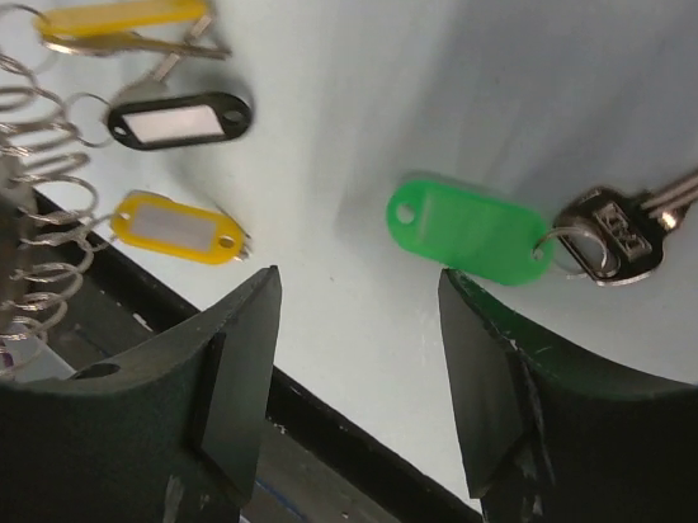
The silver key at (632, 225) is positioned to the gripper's right.
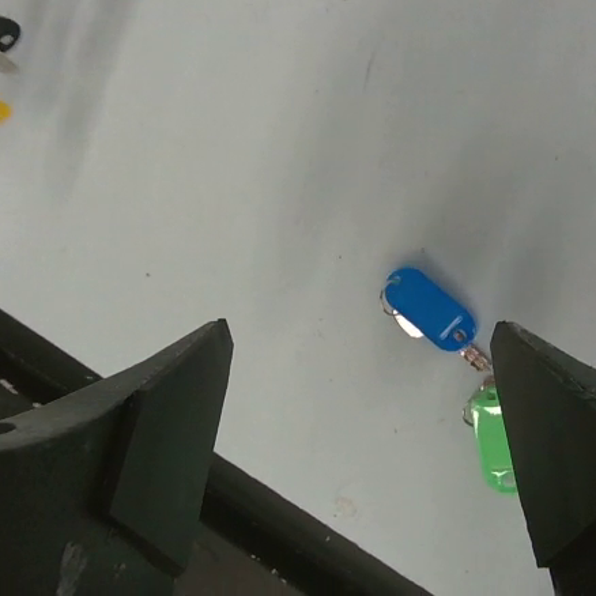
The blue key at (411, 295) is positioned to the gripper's right.
